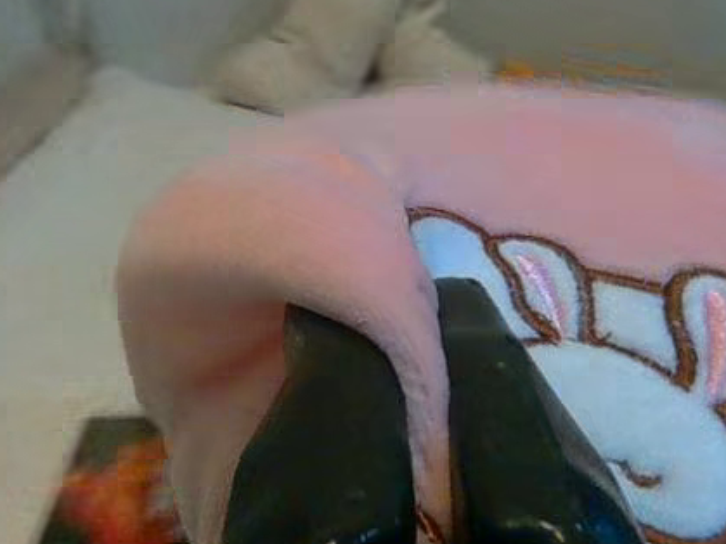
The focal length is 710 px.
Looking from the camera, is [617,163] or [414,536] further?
[617,163]

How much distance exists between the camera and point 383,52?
3.850ft

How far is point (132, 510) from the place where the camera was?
397mm

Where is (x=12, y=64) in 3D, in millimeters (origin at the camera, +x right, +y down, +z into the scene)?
(-471, -278, 916)

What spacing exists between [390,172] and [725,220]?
59mm

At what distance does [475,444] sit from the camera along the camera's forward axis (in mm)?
62

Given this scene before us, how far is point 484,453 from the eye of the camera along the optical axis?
0.202 ft

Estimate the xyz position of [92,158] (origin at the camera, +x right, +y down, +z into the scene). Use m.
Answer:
(-0.340, -0.142, 0.868)

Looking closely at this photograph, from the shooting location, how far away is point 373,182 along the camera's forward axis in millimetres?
102

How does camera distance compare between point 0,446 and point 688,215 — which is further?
point 0,446

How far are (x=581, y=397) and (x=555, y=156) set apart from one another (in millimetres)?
52

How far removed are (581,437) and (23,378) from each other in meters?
0.52

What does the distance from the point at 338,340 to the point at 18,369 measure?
0.52 metres

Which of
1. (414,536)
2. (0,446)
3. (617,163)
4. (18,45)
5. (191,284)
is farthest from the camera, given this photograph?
(18,45)

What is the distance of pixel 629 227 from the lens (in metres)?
0.12

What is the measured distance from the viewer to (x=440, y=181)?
12.0cm

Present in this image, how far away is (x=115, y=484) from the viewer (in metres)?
0.41

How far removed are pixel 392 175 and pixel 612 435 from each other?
52mm

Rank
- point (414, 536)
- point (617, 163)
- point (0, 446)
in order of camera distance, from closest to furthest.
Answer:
point (414, 536)
point (617, 163)
point (0, 446)

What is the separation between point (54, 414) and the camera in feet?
1.55

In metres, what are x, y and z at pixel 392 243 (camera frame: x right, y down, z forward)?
(0.004, -0.003, 0.084)

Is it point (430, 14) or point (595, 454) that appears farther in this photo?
point (430, 14)
